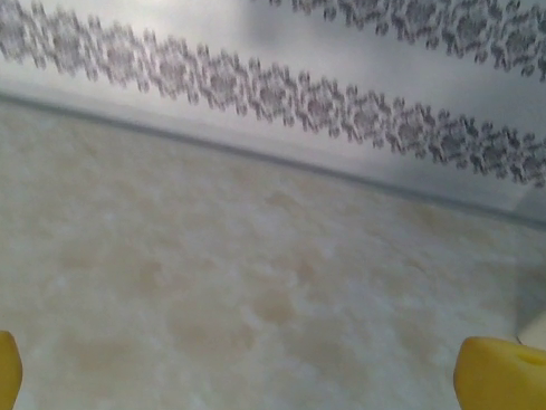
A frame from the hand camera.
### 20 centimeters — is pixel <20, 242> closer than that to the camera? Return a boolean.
false

